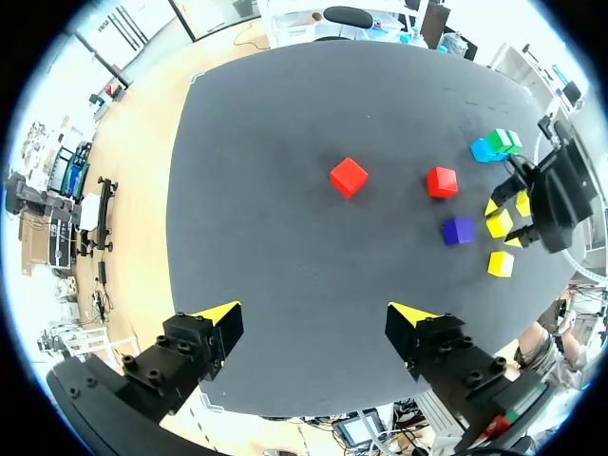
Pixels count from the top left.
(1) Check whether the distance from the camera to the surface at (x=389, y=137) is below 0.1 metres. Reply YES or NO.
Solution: NO.
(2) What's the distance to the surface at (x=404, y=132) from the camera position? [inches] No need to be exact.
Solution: About 10 inches.
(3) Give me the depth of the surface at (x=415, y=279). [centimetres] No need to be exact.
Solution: About 21 centimetres.
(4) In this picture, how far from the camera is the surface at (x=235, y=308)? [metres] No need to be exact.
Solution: About 0.10 metres.
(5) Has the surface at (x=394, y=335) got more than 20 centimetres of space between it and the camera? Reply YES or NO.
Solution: NO.
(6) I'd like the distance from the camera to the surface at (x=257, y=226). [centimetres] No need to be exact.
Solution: About 24 centimetres.
